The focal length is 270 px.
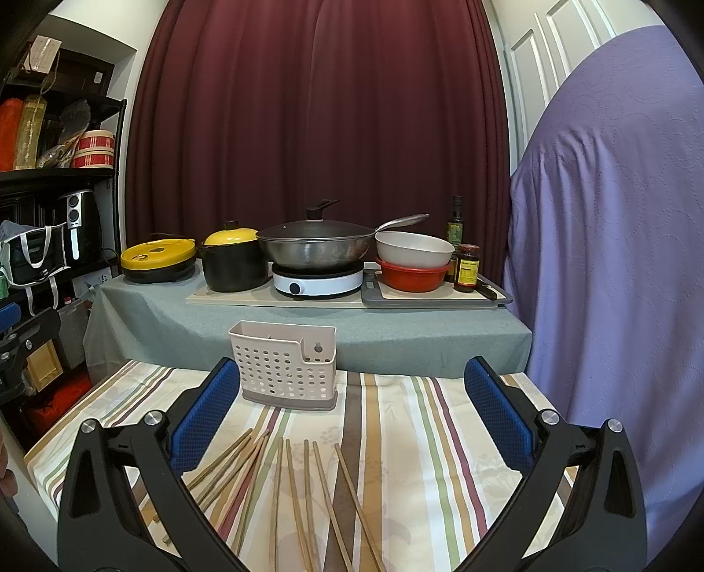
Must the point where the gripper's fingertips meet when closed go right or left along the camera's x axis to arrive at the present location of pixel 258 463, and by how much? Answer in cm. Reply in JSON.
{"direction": "left", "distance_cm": 14.2}

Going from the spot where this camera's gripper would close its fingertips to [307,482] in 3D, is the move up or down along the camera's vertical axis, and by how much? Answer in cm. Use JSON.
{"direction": "down", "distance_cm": 23.5}

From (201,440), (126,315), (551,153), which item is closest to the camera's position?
(201,440)

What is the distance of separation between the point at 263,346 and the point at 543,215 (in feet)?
2.591

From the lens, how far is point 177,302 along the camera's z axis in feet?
2.149

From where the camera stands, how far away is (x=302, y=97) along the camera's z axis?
885mm

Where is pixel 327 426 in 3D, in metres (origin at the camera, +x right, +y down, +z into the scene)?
(-0.044, 0.241, 0.416)

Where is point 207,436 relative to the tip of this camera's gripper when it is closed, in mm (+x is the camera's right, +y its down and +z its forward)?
(-53, 18, -53)

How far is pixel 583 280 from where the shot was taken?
1.577 feet

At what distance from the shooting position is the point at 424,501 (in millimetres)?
261

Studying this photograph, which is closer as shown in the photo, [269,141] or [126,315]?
[126,315]

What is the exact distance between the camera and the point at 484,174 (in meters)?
0.823

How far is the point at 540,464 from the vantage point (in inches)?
1.83

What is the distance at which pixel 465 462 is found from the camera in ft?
1.049

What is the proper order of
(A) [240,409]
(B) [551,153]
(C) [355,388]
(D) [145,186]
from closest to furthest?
1. (A) [240,409]
2. (C) [355,388]
3. (B) [551,153]
4. (D) [145,186]

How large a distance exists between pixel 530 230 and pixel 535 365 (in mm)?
429

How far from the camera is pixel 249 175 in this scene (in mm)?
1013

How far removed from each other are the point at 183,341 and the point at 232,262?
0.861ft

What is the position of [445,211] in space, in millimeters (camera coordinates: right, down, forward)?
(380, -296, 1037)

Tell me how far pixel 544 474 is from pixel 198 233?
129.2cm

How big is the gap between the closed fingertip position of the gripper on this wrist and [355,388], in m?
0.427

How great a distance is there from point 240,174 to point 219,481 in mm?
1084

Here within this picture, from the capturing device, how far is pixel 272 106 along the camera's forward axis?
91.2cm

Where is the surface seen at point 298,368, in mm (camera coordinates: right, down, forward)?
(-92, 141, 435)

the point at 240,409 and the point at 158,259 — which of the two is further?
the point at 158,259

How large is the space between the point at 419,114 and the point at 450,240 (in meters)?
0.566

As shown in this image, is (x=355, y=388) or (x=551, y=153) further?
(x=551, y=153)
